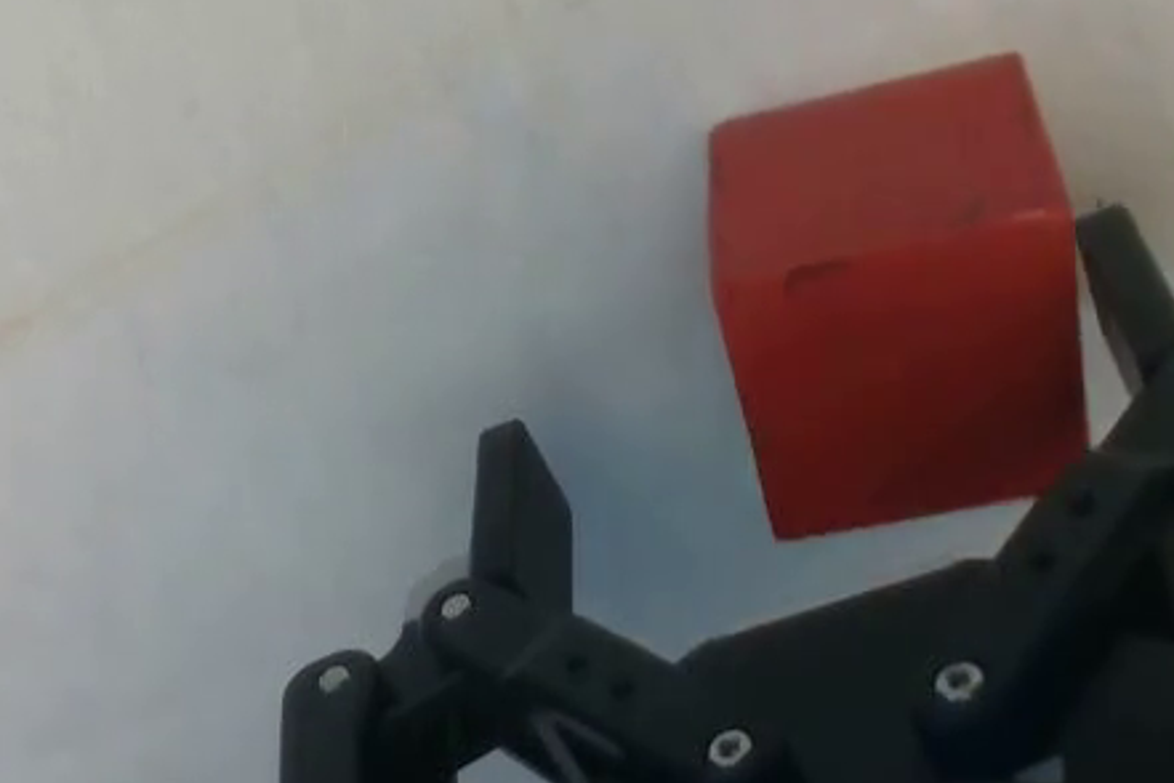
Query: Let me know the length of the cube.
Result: 66 millimeters.
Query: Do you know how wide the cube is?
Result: 47 millimeters.
